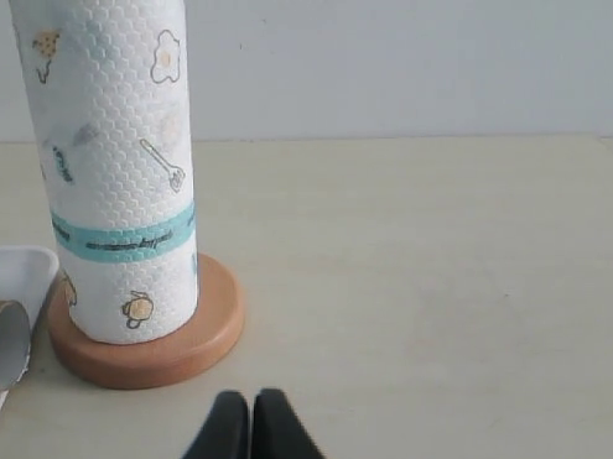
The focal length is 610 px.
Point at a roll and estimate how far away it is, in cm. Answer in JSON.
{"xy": [102, 61], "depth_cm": 26.2}
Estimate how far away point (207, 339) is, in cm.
37.0
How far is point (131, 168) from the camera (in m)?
0.296
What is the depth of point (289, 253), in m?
0.485
